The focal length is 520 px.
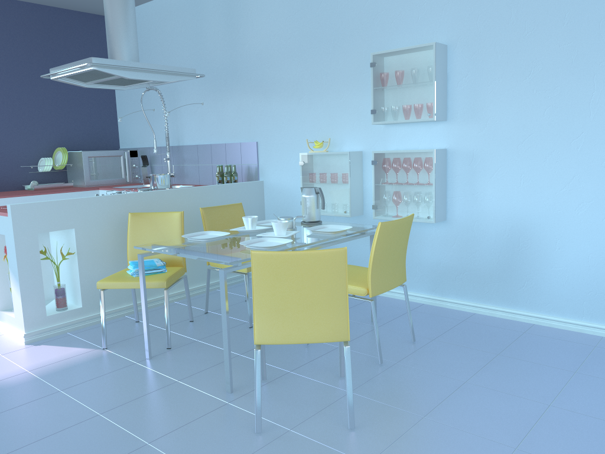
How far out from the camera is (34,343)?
300 centimetres

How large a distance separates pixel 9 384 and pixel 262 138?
2573mm

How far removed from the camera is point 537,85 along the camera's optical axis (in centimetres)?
287

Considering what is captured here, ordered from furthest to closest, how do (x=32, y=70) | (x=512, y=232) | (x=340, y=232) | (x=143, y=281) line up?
(x=32, y=70), (x=512, y=232), (x=340, y=232), (x=143, y=281)

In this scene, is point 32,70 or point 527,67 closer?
point 527,67

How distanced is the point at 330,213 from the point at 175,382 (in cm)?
173

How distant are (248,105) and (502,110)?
211cm

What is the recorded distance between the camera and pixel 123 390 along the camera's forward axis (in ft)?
7.76

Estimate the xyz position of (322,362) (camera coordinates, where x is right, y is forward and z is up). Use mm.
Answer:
(101, 2598, -672)

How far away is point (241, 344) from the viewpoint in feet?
9.42

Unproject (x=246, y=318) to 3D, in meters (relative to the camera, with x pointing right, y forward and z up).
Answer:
(-0.36, 3.31, -0.58)

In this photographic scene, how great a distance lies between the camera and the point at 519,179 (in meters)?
3.00

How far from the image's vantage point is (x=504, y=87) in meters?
2.99

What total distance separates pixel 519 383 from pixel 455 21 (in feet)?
6.83

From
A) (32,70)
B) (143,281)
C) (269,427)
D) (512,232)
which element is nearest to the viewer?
(269,427)

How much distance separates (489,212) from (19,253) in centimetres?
273

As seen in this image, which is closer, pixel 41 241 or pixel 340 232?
pixel 340 232

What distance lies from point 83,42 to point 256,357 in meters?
4.62

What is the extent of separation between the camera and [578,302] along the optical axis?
2882mm

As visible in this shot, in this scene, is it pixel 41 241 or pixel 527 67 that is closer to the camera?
pixel 527 67

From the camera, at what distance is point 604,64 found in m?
2.65

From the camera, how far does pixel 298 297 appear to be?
191 centimetres

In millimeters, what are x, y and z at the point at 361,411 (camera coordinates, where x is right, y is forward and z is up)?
(236, 2107, -740)
